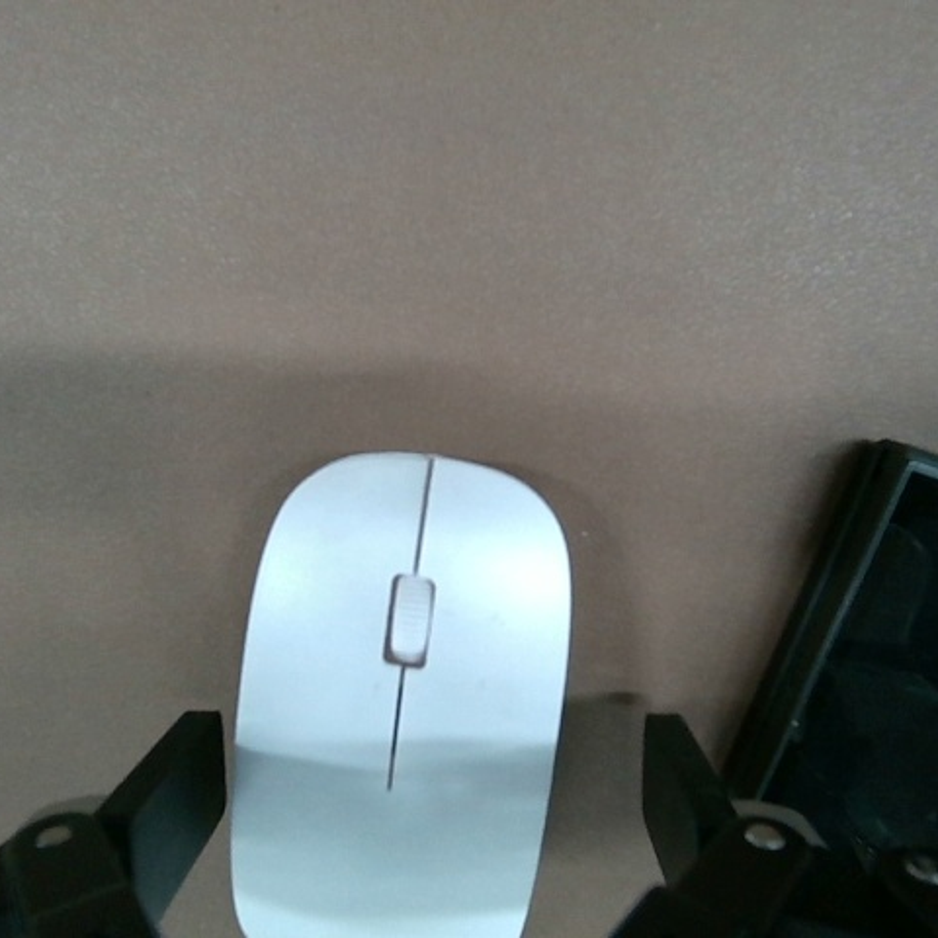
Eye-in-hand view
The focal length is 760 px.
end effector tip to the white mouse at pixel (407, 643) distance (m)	0.050
